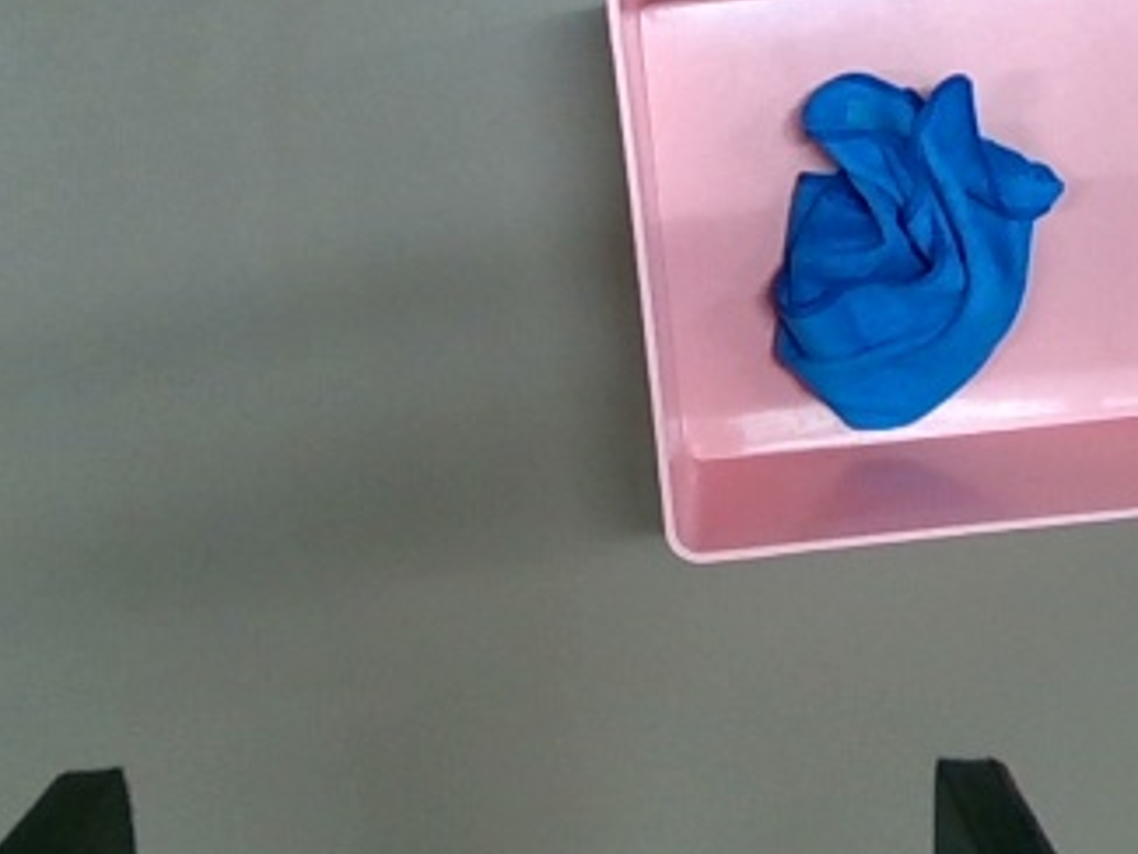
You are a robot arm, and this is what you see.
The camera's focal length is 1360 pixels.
> How long is the cloth at [905, 250], measured along its longest visible side in cm? Round it. Number only.
16
